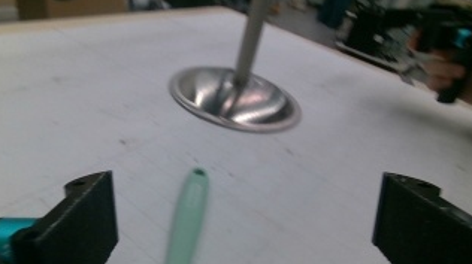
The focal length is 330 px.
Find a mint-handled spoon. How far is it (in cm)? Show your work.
Location: (184, 240)
Opposite edges: (166, 258), (189, 263)
Size in the image = √((189 - 166)² + (263 - 258)²) = 24 px
Actual size ≈ 1.3 cm
Distance = focal length · actual size / size in the image = 330 · 1.3 / 24 = 17.9 cm
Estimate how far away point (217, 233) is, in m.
0.20
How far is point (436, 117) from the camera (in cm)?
45.2
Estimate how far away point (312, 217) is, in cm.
23.6
